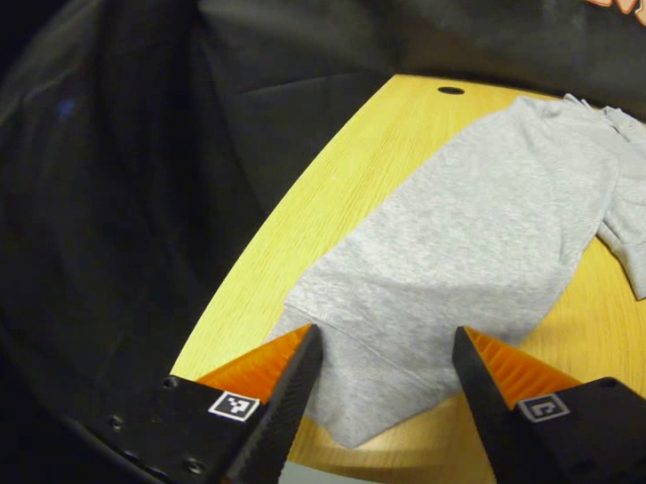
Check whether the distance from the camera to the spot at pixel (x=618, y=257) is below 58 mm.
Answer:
No.
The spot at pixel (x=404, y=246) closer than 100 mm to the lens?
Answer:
No.
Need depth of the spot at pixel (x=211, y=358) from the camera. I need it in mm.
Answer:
155
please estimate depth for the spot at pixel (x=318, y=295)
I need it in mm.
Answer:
170
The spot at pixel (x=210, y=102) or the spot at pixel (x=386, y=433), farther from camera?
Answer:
spot at pixel (x=210, y=102)
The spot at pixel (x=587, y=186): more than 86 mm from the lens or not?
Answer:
Yes.
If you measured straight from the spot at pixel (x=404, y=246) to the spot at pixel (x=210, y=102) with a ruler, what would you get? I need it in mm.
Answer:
544
